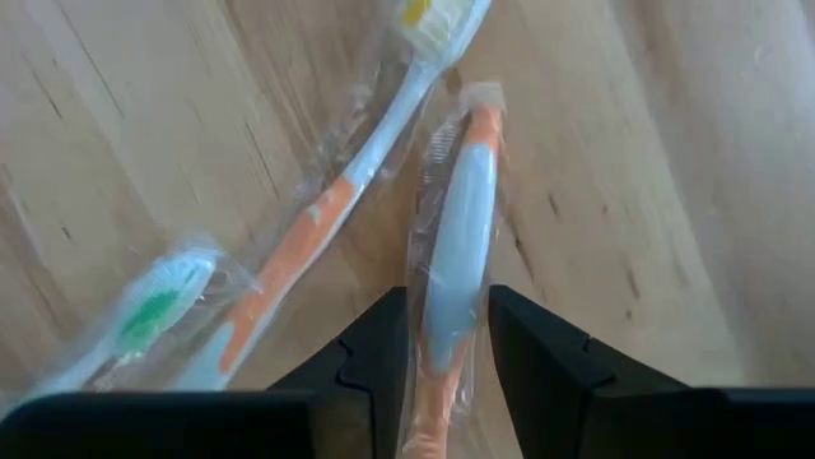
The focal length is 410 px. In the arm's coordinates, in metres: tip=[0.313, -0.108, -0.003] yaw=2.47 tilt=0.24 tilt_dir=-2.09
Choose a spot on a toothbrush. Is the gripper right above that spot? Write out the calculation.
Toothbrush: pixel (465, 225)
Spot straight below the gripper: (455, 299)
Offset right in the image ≈ 0.002 m
Offset up in the image ≈ 0.020 m
Image right, in the arm's axes = (cos(yaw), sin(yaw)) = (cos(2.47), sin(2.47)) = (-0.783, 0.622)
Image up, in the arm's axes = (-sin(yaw), cos(yaw)) = (-0.622, -0.783)
Move = offset right · image right + offset up · image up = 0.002 · (-0.783, 0.622) + 0.020 · (-0.622, -0.783) = (-0.014, -0.014) m
Target = tip + move = (0.313, -0.108) + (-0.014, -0.014) = (0.299, -0.122) m
Length of the move = √((-0.014)² + (-0.014)²) = 0.01980 m
Lined up (within 0.02 m)? 0.01980 < 0.02, so yes
